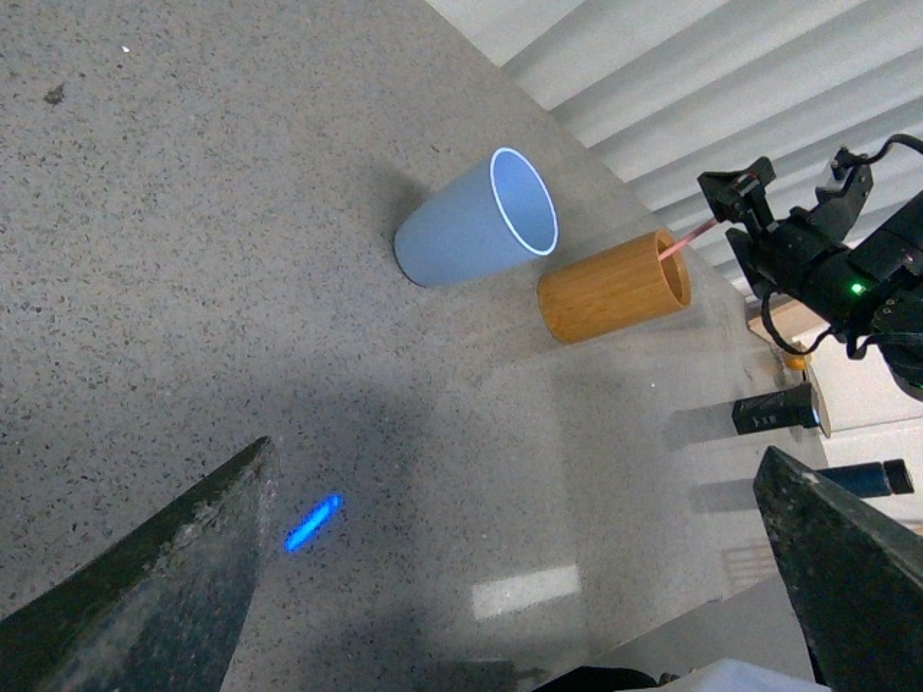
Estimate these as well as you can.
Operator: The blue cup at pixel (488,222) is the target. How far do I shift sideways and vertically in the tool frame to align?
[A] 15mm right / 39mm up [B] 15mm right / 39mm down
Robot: B
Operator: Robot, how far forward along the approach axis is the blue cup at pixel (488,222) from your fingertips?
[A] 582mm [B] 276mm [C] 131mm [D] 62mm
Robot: B
